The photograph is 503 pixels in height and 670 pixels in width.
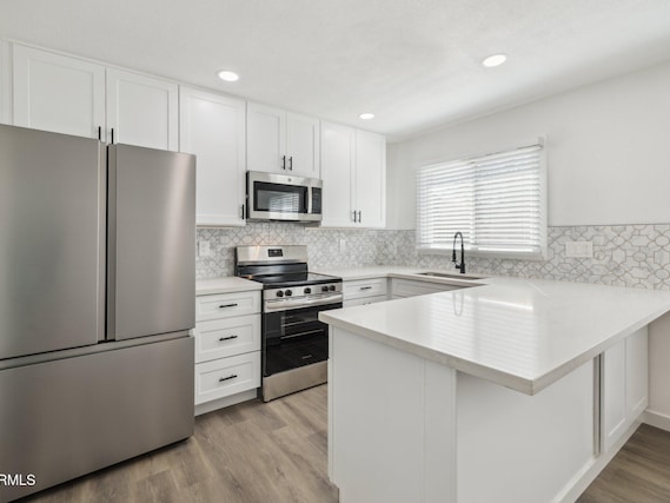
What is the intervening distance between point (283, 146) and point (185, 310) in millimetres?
1658

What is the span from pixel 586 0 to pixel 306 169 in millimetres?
2129

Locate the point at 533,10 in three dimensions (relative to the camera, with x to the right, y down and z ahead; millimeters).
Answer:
(983, -1195, 1685)

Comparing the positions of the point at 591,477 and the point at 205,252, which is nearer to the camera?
the point at 591,477

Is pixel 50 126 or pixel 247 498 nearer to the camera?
pixel 247 498

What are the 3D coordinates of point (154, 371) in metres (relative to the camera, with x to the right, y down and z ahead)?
(-1.02, 0.68, 1.88)

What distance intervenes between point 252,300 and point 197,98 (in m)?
1.57

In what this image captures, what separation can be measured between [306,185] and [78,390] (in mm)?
2169

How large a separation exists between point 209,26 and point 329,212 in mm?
1828

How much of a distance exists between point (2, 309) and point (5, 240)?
30cm

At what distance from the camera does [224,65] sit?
86.8 inches

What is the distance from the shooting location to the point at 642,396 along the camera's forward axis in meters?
2.21

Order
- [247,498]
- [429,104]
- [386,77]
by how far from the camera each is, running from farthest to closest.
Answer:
[429,104], [386,77], [247,498]

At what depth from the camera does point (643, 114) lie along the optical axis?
2281 mm

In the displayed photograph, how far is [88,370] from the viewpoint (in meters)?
1.68

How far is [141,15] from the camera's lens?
1.70 m

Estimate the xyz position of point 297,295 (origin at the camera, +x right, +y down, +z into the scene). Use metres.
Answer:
(-0.30, 0.34, 2.63)

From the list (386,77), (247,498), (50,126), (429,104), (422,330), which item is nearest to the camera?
(422,330)

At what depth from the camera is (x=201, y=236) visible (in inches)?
110

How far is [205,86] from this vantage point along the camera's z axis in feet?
8.25

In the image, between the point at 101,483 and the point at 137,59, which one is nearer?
the point at 101,483

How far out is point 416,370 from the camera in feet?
3.57

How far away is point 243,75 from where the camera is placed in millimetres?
2358
